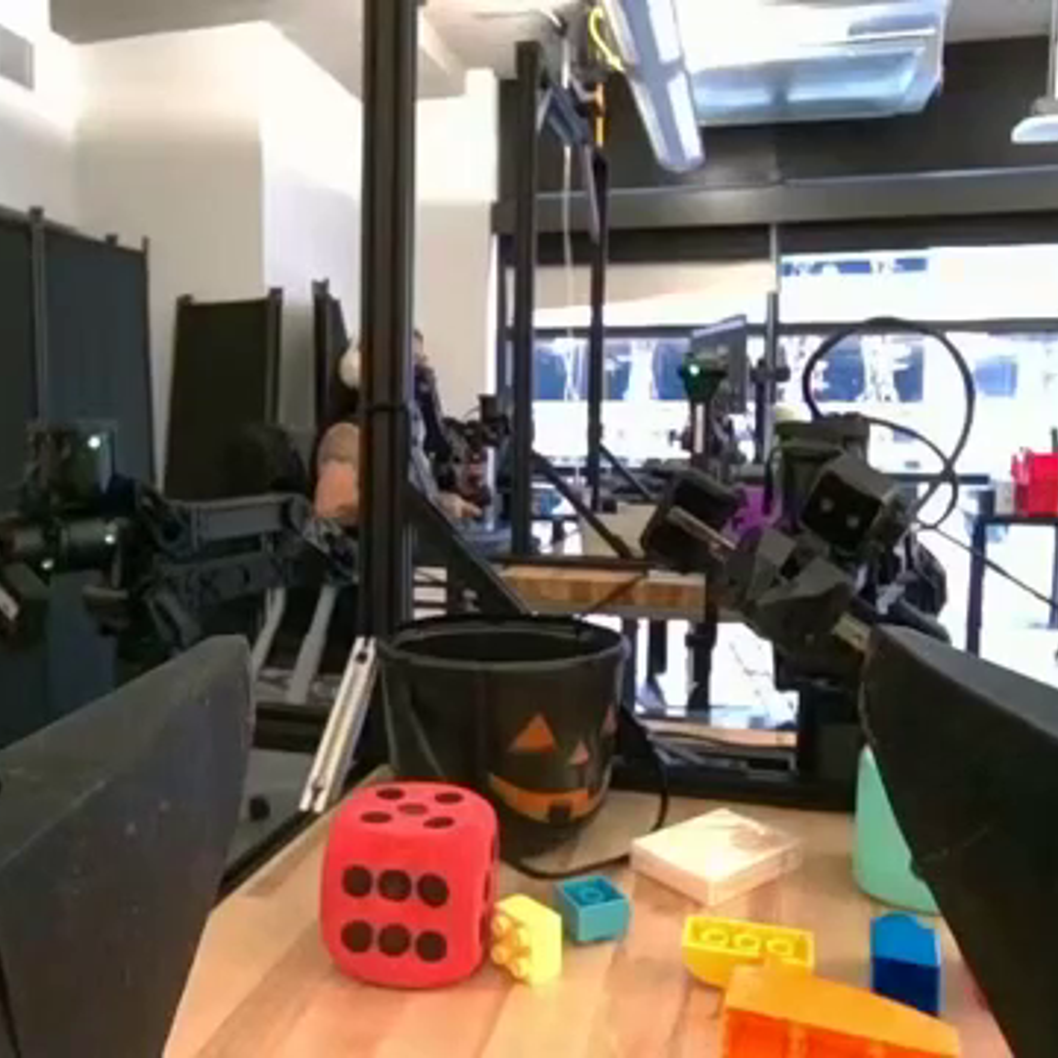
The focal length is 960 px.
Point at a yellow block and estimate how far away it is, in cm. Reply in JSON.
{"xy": [530, 927], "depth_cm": 48.9}
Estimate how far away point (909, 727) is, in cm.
9.7
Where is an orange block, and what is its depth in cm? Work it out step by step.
Location: (797, 1015)
Edges: (724, 1010), (921, 1010)
Span in the image = 921 − 724 = 197 px
Real span ≈ 8.5 cm
Distance from the camera = focal length × real span / span in the image = 960 × 8.5 / 197 = 41.4 cm
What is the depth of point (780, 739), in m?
0.827
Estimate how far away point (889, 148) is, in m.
4.063
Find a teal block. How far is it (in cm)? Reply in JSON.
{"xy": [595, 909], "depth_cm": 52.2}
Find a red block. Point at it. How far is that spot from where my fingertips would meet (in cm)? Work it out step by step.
Where the fingertips would meet: at (583, 686), depth ≈ 10.9 cm
Red block: at (407, 909), depth ≈ 47.2 cm
Ahead = object depth − fingertip depth = 47.2 − 10.9 = 36.3 cm
Right of the fingertips ≈ -5.2 cm
Down from the fingertips ≈ 17.2 cm
Straight-line distance = √(ahead² + right² + down²) = √(36.3² + (-5.2)² + 17.2²) = 40.5 cm
